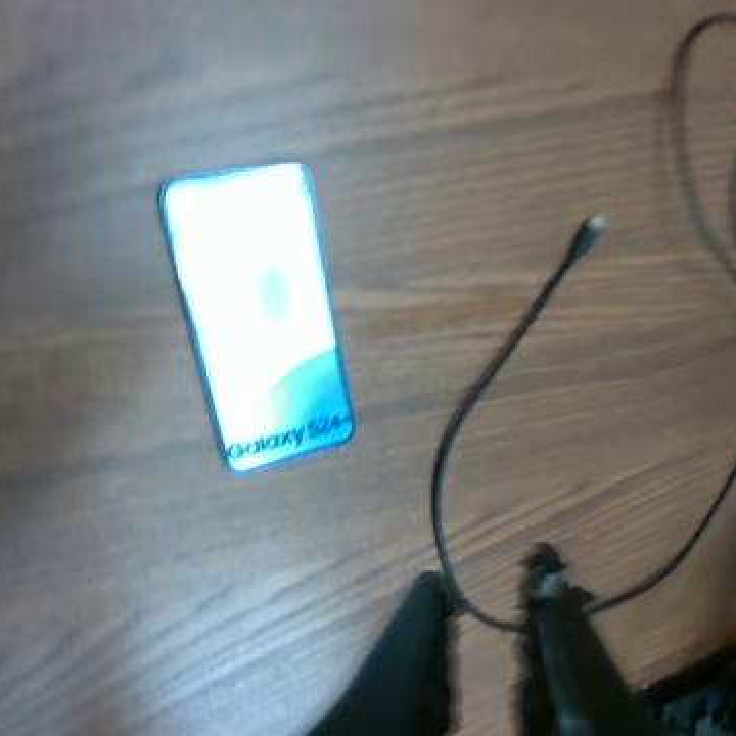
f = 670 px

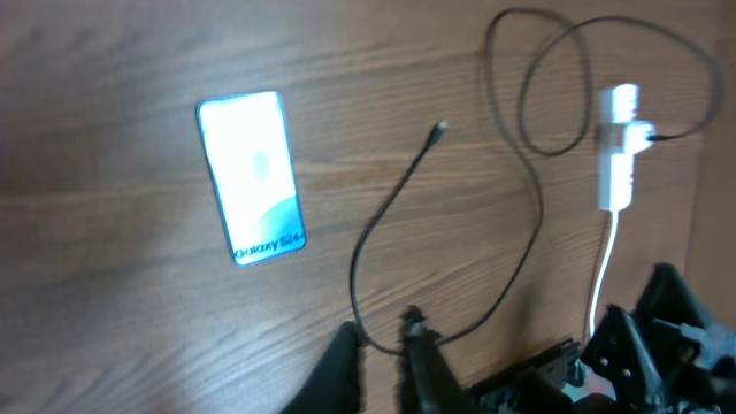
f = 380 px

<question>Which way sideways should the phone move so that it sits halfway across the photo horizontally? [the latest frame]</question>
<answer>right</answer>
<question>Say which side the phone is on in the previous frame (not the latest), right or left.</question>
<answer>left</answer>
